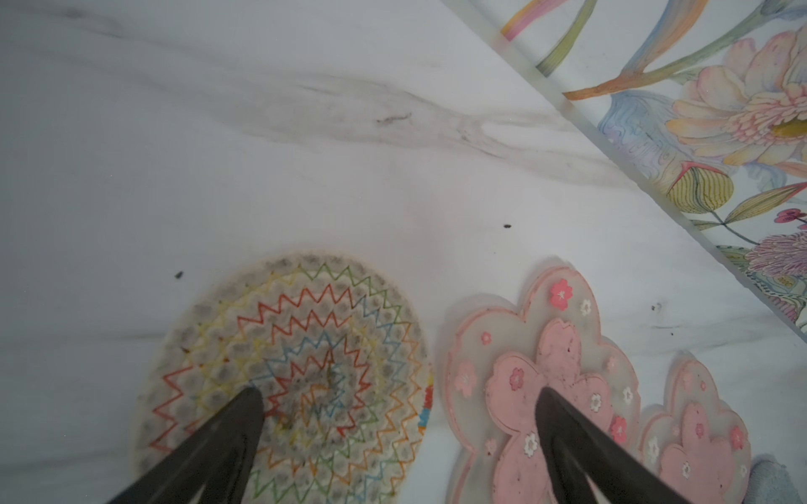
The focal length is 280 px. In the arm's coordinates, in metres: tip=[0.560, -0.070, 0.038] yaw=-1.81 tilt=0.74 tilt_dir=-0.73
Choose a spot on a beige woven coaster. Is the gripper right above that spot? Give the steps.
Beige woven coaster: pixel (283, 371)
Spot straight below the gripper: (373, 388)
Gap right in the image ≈ -0.035 m
Gap up in the image ≈ 0.010 m
Image right, in the arm's axes = (cos(yaw), sin(yaw)) = (cos(-1.81), sin(-1.81)) = (-0.237, -0.972)
Image up, in the arm's axes = (-sin(yaw), cos(yaw)) = (0.972, -0.237)
Move = gap right × image right + gap up × image up = -0.035 × (-0.237, -0.972) + 0.010 × (0.972, -0.237) = (0.018, 0.032) m
Target = tip + move = (0.560, -0.070) + (0.018, 0.032) = (0.578, -0.038) m
Length of the move = √(0.018² + 0.032²) = 0.037 m
Lined up (within 0.02 m)? 0.037 ≥ 0.02, so no
